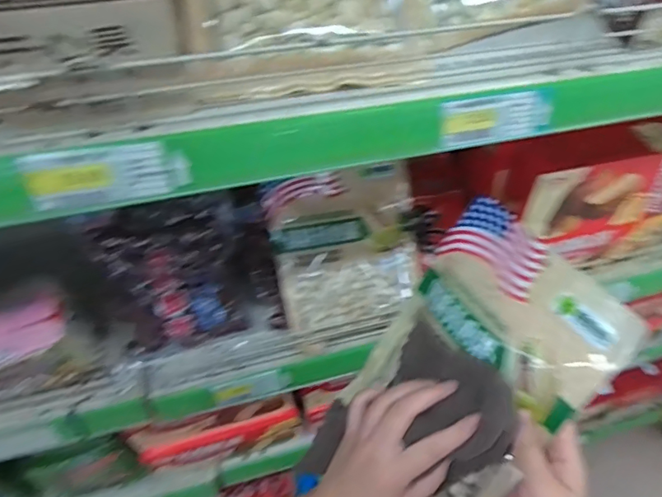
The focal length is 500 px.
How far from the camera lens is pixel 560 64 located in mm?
381

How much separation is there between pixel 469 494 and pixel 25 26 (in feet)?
1.44

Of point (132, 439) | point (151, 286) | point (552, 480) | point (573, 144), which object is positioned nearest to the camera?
point (552, 480)

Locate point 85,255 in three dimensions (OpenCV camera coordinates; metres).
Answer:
(-0.264, 0.008, 0.600)

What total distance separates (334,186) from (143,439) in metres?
0.52

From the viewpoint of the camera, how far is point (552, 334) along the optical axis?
35.7 centimetres

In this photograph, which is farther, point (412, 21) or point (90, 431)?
point (90, 431)

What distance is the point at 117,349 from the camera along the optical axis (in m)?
0.66

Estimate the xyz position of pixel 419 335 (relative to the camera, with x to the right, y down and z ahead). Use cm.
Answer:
(8.0, 7.7, 43.7)

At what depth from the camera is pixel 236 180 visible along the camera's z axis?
369 mm

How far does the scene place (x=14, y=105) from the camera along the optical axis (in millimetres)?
329

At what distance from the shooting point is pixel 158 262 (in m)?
0.61

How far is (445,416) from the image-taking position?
390 millimetres

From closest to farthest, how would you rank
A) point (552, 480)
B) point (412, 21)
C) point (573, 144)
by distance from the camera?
point (552, 480) < point (412, 21) < point (573, 144)

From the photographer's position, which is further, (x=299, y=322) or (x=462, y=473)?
(x=299, y=322)

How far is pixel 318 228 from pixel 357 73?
27.0 cm

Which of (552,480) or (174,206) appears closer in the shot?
(552,480)

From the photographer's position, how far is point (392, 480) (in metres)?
0.37

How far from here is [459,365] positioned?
404mm

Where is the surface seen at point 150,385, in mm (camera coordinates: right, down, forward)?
(-208, 161, 638)

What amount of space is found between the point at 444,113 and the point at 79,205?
10.08 inches

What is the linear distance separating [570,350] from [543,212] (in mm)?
243

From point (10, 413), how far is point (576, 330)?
61.0 centimetres
